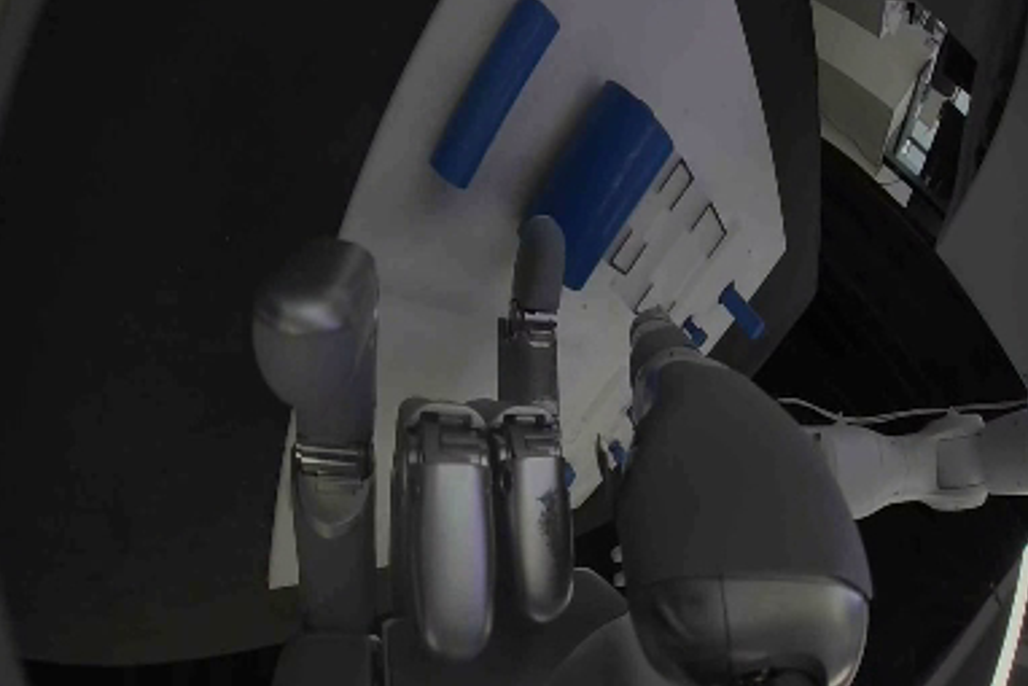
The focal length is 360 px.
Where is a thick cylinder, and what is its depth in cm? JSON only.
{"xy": [604, 178], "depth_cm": 11.6}
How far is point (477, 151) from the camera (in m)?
0.10
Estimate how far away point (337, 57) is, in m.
0.07
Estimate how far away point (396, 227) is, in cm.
11.4
